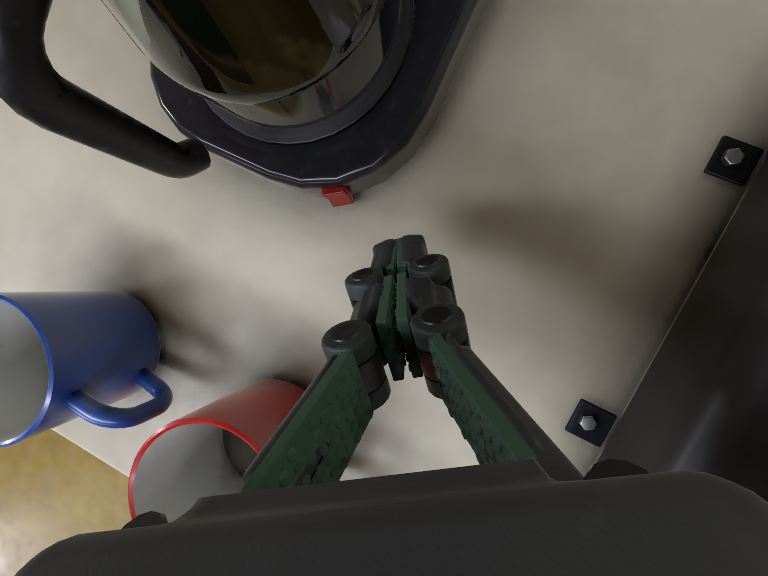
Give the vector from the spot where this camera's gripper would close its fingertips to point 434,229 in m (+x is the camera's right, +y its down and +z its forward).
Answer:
(0.024, -0.032, 0.071)

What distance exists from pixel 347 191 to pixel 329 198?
1.2 cm

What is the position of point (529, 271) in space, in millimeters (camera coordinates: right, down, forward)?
(89, -10, 232)

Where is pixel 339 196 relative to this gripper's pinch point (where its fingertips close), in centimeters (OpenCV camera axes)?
(-3.6, -5.0, 5.9)

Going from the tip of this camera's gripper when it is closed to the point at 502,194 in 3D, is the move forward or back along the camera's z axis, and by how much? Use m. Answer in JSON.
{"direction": "forward", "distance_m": 0.063}

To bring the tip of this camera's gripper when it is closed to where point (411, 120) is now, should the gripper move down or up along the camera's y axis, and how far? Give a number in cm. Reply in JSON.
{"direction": "up", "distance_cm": 8.6}

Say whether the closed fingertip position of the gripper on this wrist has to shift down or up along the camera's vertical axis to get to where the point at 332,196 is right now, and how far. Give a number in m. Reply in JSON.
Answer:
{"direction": "up", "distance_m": 0.049}

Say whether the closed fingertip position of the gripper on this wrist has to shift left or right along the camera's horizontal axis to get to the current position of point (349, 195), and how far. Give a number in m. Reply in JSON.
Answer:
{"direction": "left", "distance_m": 0.030}

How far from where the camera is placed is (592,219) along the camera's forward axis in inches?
8.86

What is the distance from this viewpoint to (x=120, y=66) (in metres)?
0.274

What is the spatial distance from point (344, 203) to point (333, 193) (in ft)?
0.062

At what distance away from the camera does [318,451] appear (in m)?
0.090

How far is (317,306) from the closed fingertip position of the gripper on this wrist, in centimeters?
10.2

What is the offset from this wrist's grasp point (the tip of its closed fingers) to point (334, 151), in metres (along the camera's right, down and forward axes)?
(-0.036, -0.072, 0.043)

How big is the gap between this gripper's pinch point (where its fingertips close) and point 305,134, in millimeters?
105

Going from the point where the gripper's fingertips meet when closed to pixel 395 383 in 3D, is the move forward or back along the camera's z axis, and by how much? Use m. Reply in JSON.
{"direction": "forward", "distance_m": 0.078}

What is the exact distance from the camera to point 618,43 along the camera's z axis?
0.220 meters

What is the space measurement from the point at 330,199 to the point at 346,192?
0.014 meters

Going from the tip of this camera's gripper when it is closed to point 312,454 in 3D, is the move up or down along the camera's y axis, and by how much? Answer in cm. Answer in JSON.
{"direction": "down", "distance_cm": 4.4}

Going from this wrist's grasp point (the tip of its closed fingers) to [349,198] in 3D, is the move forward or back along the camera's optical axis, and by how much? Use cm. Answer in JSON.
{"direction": "forward", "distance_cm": 6.4}
